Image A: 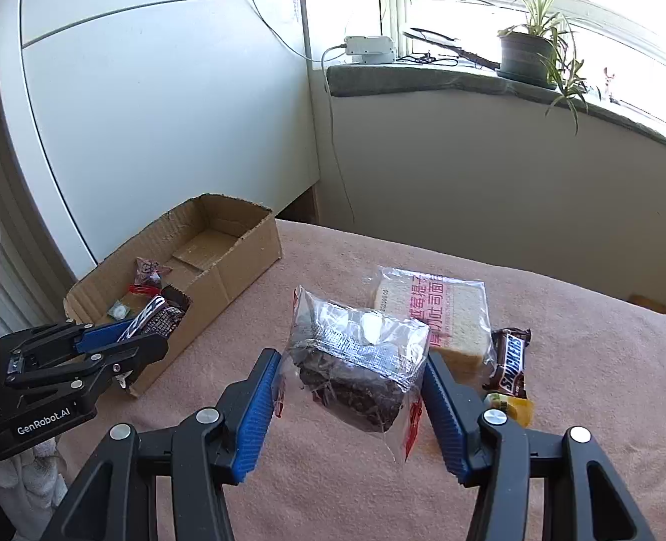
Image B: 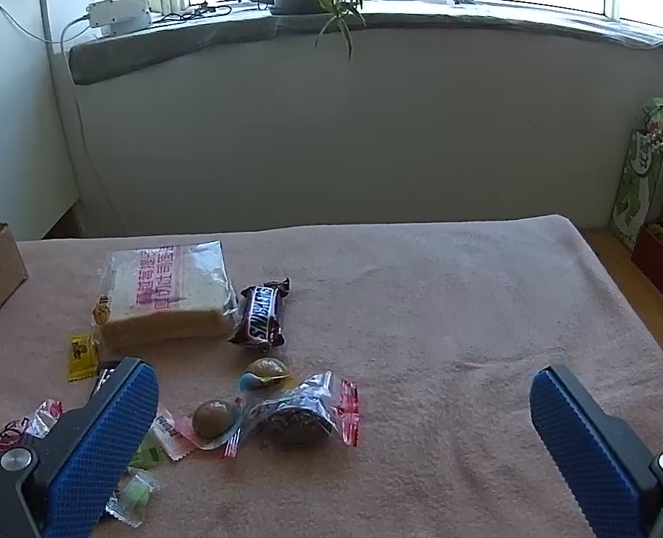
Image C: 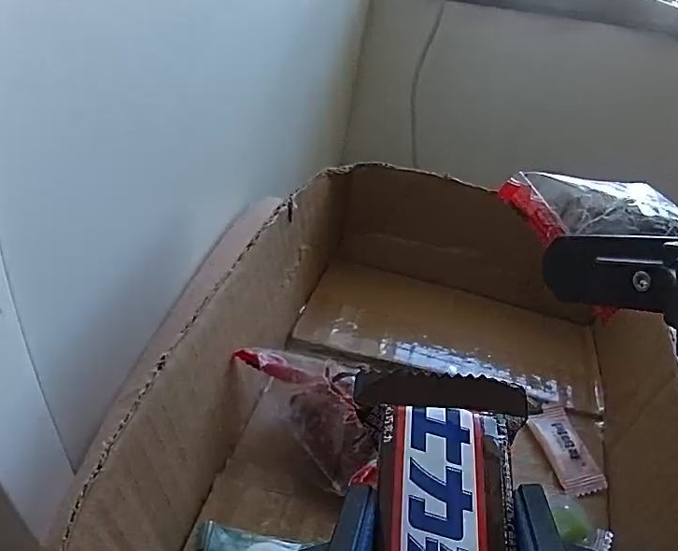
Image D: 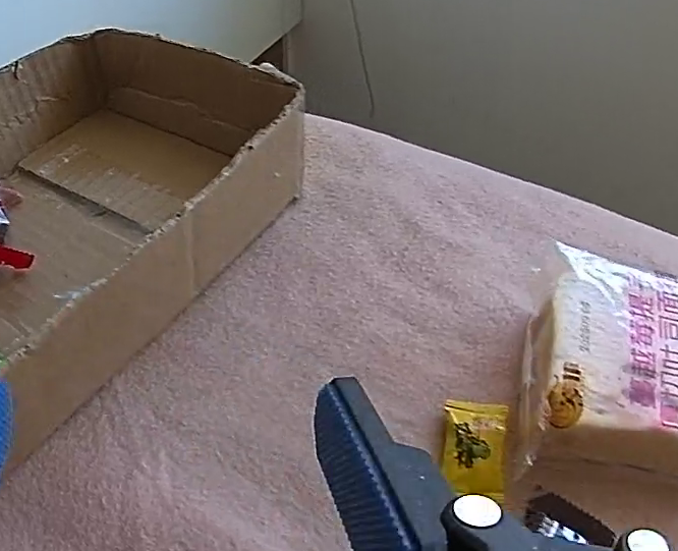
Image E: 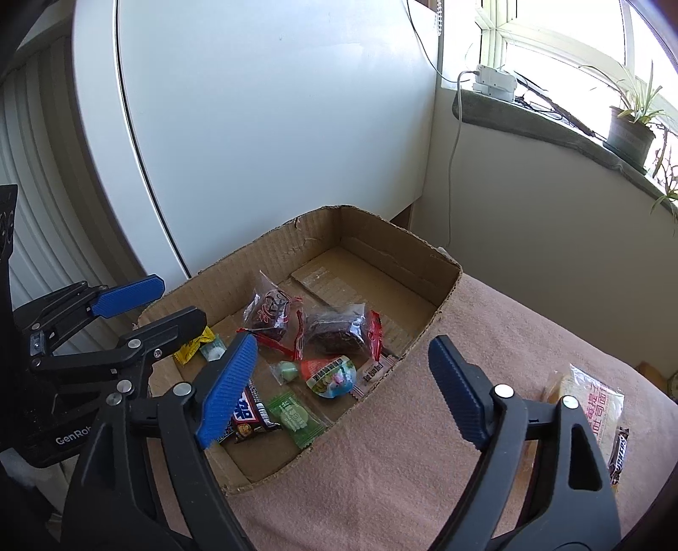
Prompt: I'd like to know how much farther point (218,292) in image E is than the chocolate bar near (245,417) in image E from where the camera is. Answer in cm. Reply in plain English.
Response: Point (218,292) in image E sits 7.7 cm further back.

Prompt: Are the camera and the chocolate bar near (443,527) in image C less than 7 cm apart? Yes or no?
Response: no

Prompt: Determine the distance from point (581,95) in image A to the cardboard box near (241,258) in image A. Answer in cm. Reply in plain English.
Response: Looks like 56.1 cm.

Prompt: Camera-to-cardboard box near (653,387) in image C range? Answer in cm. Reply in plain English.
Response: I'd say 20.5 cm.

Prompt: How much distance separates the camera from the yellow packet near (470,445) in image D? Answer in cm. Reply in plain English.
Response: 23.6 cm, roughly.

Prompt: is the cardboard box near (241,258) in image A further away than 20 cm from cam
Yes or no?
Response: yes

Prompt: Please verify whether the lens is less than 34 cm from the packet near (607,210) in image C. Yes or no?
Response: yes

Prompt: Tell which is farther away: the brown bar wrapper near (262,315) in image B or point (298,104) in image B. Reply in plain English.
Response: Point (298,104) in image B is more distant.

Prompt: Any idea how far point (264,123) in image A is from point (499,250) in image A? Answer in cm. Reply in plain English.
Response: Straight line: 62.8 cm.

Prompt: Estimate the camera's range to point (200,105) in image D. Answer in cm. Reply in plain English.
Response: About 35.1 cm from the camera.

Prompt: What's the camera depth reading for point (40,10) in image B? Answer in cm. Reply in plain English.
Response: About 62.8 cm.

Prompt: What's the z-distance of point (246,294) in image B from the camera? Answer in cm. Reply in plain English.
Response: Close to 36.4 cm.

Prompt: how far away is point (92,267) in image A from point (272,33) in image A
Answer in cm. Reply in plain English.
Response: The distance is about 56.7 cm.

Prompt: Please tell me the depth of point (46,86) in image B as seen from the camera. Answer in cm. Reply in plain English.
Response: 70.1 cm.

